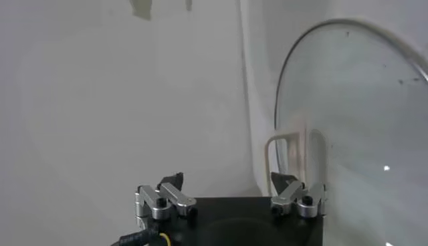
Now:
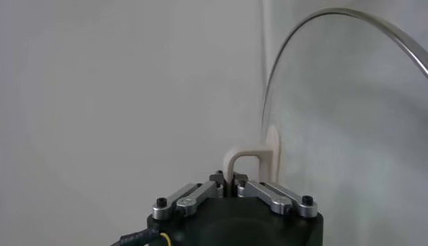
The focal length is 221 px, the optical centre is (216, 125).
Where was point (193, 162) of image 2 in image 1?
[181, 169]
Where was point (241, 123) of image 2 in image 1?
[225, 131]
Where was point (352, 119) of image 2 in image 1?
[310, 128]
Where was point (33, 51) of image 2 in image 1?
[25, 66]
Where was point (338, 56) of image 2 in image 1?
[297, 75]
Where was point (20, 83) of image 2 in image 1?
[11, 96]
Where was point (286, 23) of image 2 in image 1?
[260, 42]
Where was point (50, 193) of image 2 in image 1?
[40, 203]
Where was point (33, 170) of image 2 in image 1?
[23, 180]
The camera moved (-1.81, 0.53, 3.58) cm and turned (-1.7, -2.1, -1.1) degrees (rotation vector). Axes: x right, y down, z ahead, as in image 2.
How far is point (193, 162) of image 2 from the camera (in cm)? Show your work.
In image 1: (181, 169)
Lens distortion: small
With the camera's turn undone = (181, 169) rotated by (1.7, 2.1, 1.1) degrees = (189, 161)
Disparity in x = 189 - 193 = -4 px, too small to triangulate
Estimated depth ≈ 60.0 cm
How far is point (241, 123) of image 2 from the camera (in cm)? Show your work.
In image 1: (225, 131)
Lens distortion: small
With the camera's turn undone = (225, 131) rotated by (1.7, 2.1, 1.1) degrees = (233, 125)
Disparity in x = 233 - 241 = -8 px, too small to triangulate
Estimated depth ≈ 57.9 cm
